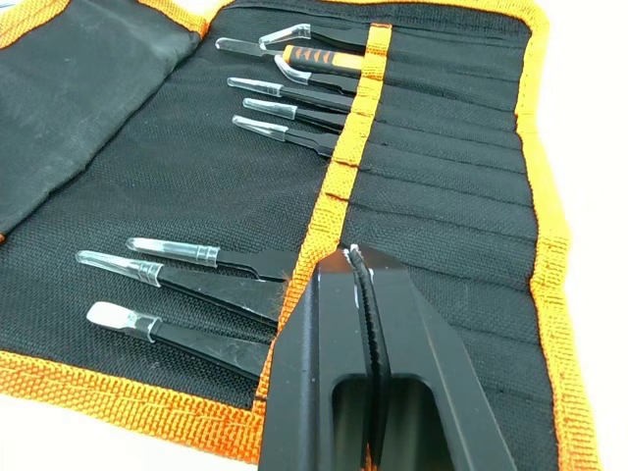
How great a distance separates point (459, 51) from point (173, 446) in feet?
0.618

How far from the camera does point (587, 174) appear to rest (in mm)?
132

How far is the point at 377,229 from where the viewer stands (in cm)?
11.3

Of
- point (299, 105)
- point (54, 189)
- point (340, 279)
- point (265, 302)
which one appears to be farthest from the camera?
point (299, 105)

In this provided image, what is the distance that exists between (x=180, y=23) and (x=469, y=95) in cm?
14.0

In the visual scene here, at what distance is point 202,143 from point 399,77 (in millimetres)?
89

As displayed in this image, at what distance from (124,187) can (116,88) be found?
5.6 centimetres

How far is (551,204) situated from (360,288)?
86 millimetres

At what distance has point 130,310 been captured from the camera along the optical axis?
0.098 meters

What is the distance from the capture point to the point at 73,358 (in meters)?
0.091

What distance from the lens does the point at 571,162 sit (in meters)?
0.136

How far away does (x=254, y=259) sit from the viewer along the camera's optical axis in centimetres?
10.7

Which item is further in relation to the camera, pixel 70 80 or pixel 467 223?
pixel 70 80

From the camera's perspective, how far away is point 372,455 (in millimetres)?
64

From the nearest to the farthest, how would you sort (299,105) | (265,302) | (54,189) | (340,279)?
(340,279)
(265,302)
(54,189)
(299,105)

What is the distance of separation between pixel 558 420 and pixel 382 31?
169mm

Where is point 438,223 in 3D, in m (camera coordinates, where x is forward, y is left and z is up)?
(0.115, -0.037, 0.003)

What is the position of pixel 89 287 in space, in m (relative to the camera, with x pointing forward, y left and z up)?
(0.103, 0.060, -0.015)

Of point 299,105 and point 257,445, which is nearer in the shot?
point 257,445

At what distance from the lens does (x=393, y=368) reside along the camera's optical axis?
0.057 m

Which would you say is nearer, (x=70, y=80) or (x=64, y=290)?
(x=64, y=290)

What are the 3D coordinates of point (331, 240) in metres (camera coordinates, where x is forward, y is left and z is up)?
(0.111, -0.005, -0.002)

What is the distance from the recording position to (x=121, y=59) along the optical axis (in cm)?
16.4
